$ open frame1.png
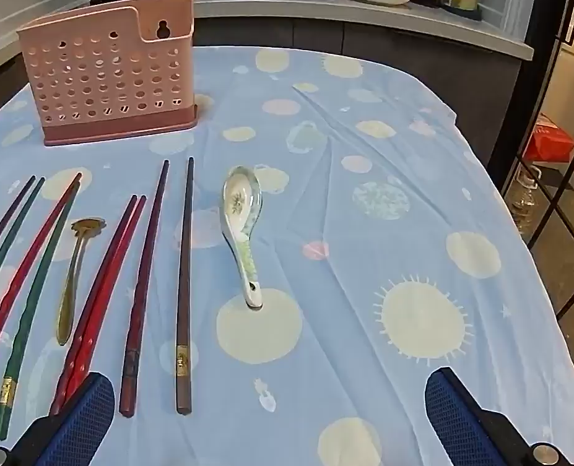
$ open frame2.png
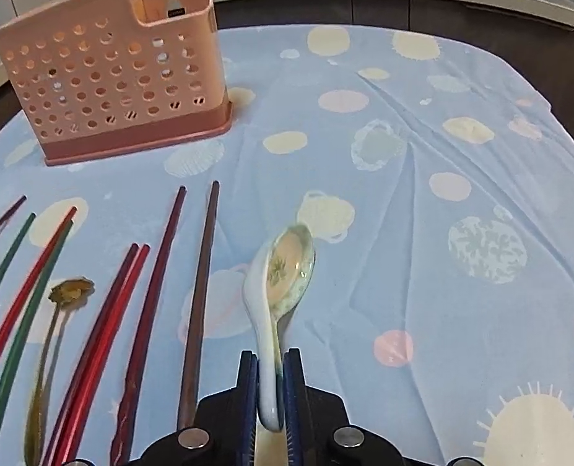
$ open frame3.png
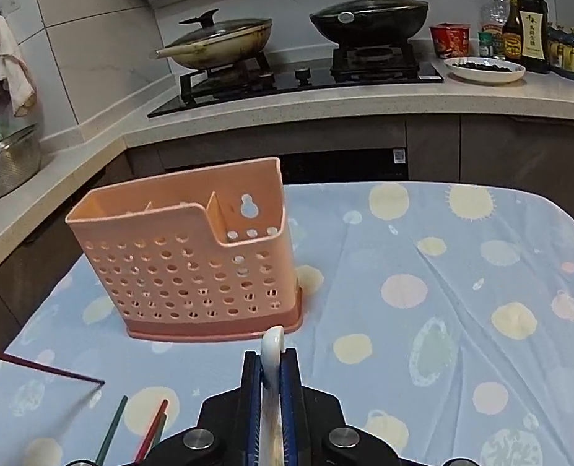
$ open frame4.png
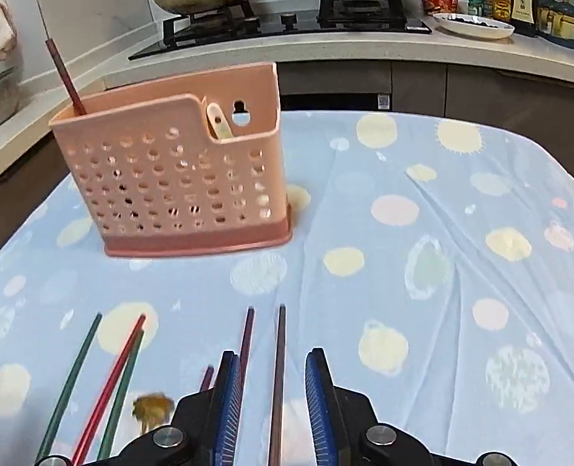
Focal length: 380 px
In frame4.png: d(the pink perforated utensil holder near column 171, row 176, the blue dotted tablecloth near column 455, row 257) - 24.1 centimetres.
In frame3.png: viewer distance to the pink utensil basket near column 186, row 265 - 30.2 centimetres.
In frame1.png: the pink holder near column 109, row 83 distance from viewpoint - 34.5 centimetres.
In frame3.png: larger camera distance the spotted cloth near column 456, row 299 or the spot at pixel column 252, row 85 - The spot at pixel column 252, row 85.
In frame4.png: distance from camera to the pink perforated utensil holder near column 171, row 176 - 28.7 centimetres.
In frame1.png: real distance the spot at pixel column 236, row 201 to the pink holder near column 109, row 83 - 20.3 centimetres.
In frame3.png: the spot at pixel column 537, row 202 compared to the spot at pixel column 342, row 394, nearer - The spot at pixel column 342, row 394.
